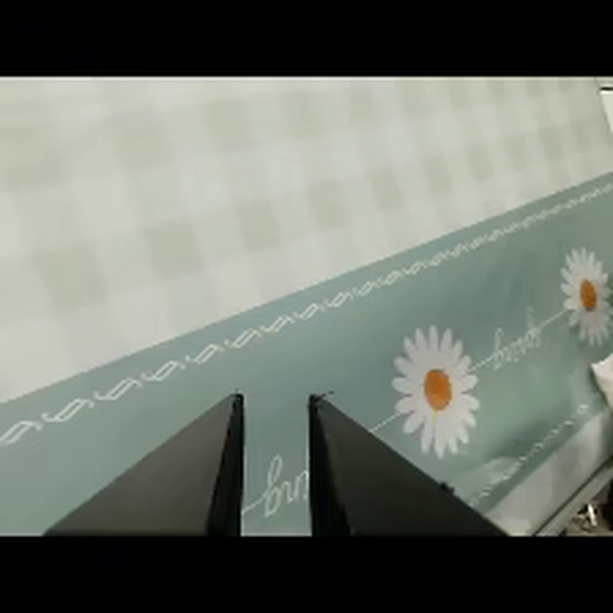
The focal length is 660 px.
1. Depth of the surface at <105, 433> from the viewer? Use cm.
The depth is 41.1 cm.
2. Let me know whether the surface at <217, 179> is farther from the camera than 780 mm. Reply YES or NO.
NO
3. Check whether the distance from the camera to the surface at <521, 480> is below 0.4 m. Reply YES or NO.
NO
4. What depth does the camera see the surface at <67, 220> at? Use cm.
About 41.3 cm.
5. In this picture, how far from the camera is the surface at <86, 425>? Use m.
Maybe 0.404 m.
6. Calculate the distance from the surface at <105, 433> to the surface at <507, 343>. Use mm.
About 441 mm.
